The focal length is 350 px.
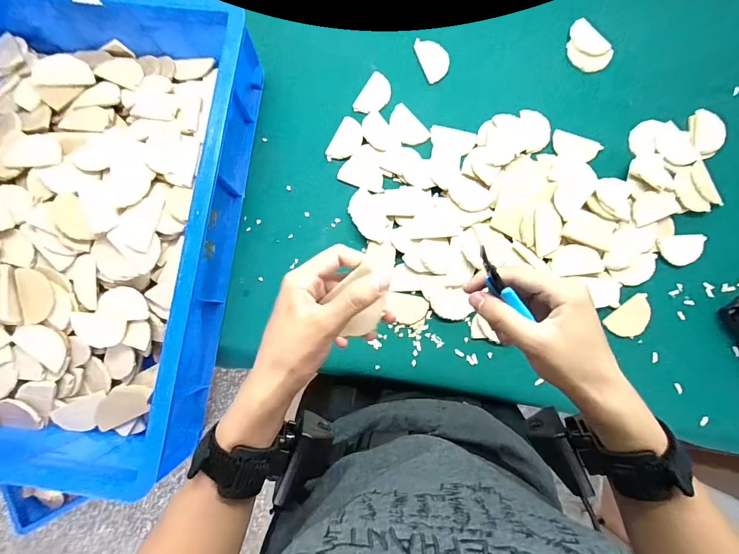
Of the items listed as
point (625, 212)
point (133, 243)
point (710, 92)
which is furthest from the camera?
point (710, 92)

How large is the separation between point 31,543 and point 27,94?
1.537 meters

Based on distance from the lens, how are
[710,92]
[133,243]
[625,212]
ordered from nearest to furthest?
1. [133,243]
2. [625,212]
3. [710,92]

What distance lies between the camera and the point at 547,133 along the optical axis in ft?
1.745

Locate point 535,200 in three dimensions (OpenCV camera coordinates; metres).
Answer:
(0.236, -0.110, 0.494)

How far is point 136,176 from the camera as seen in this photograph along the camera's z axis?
0.434 metres

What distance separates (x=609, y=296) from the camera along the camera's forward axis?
49.2 cm

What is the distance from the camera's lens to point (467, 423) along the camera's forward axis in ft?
1.183

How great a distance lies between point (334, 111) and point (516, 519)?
0.547 m

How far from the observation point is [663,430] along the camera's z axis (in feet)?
0.779

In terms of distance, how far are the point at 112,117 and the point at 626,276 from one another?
0.759 m

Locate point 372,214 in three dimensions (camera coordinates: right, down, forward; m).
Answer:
(0.004, -0.093, 0.515)

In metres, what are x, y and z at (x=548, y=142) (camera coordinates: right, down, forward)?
(0.275, -0.206, 0.531)

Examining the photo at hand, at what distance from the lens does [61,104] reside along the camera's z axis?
0.488 metres

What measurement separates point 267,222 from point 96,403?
336mm

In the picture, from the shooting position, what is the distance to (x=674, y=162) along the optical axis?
20.08 inches

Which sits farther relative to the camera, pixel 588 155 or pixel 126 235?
pixel 588 155

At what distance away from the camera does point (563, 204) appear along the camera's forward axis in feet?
1.602

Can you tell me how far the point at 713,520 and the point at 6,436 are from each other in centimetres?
72.6

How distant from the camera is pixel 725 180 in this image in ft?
1.700

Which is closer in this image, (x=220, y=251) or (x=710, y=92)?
(x=220, y=251)

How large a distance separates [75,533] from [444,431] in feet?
5.185
